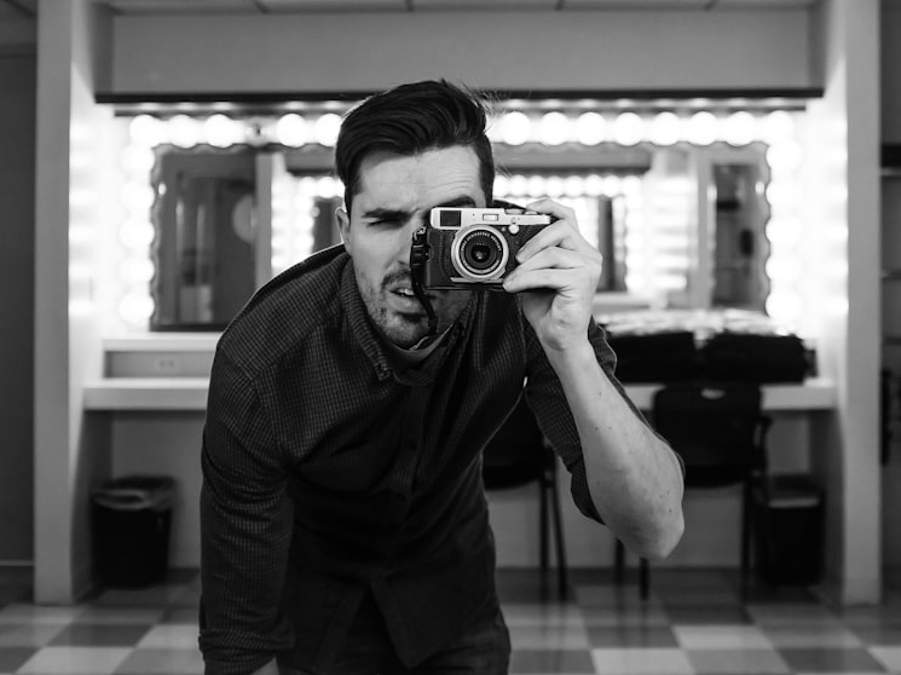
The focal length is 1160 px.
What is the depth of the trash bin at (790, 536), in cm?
409.8
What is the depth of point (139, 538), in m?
4.125
